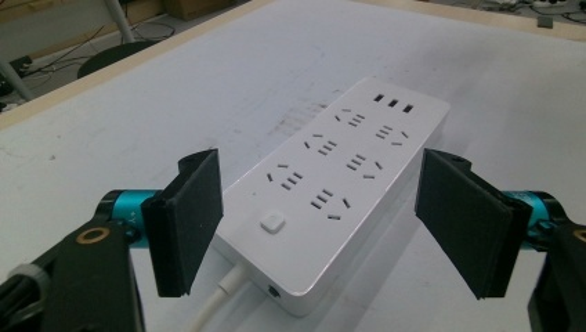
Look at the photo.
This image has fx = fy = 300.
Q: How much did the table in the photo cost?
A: Can't tell from the photo.
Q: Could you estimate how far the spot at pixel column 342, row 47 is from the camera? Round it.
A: About 42 cm.
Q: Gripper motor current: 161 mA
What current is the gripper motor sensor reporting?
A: The gripper motor current is 161 mA.
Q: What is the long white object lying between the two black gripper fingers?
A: It is a power strip.
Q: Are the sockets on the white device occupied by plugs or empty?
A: They are empty.
